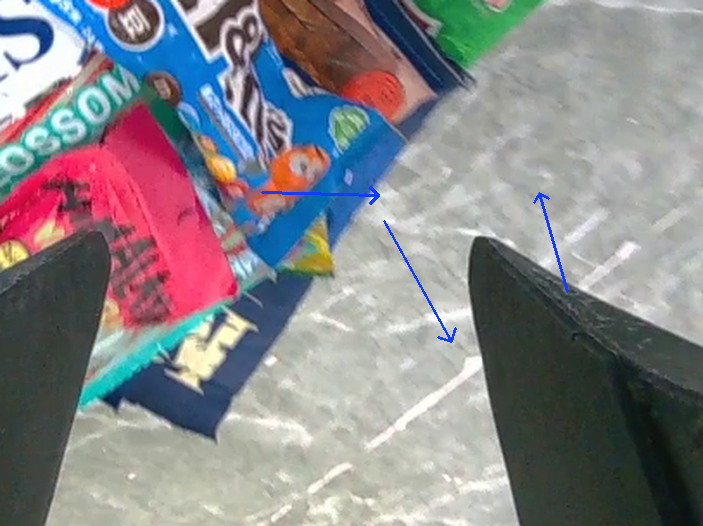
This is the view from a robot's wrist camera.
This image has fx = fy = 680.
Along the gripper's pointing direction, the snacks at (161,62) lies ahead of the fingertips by 4.8 centimetres.
